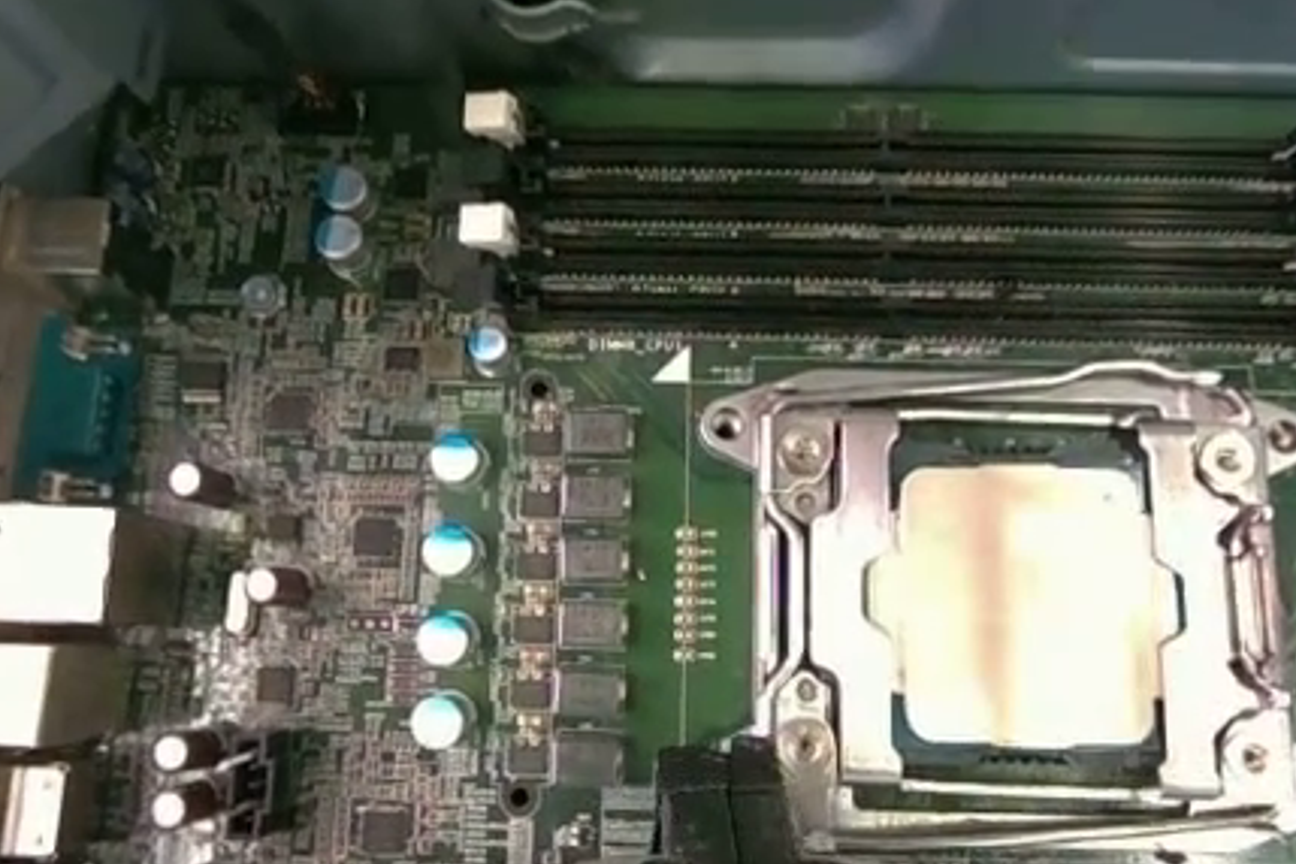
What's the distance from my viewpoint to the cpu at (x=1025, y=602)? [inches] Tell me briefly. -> The cpu at (x=1025, y=602) appears at a camera distance of 7.4 inches.
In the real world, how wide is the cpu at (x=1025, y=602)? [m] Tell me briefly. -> For the cpu at (x=1025, y=602), the width is 0.049 meters.
